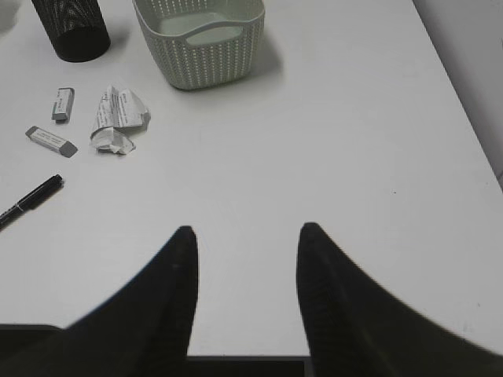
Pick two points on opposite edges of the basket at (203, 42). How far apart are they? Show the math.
True size ≈ 13.2 cm
Edges: (148, 44), (258, 44)
Size in the image = 258 − 148 = 110 px
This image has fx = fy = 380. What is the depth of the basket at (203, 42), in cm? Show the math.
Depth = focal length × true size ÷ size in the image = 380 × 13.2 ÷ 110 = 45.6 cm
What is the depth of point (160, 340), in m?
0.07
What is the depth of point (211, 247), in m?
0.37
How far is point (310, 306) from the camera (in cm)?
10.3
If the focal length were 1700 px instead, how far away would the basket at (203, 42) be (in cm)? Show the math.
Depth = focal length × true size ÷ size in the image = 1700 × 13.2 ÷ 110 = 204.0 cm
